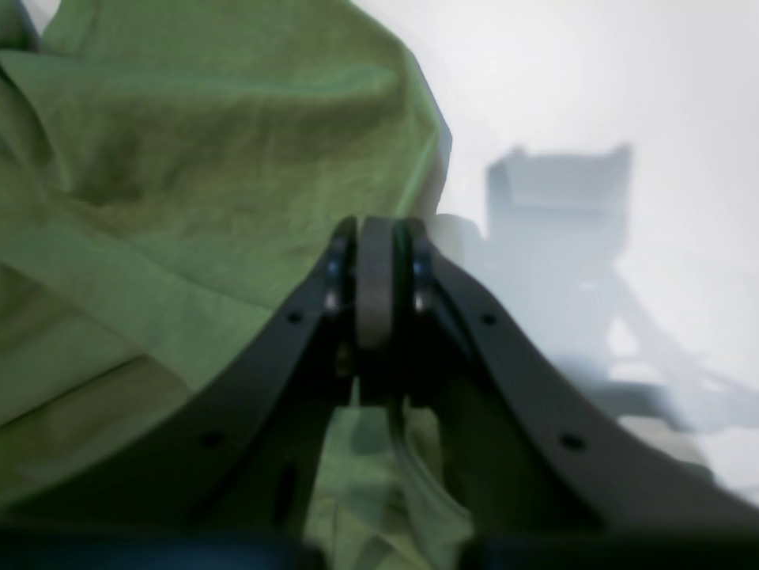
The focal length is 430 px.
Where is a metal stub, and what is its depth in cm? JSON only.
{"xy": [376, 260], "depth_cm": 8.9}
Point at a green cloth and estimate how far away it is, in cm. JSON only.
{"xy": [176, 135], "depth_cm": 15.1}
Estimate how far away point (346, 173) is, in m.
0.146
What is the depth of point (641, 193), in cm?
13.1
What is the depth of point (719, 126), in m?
0.120
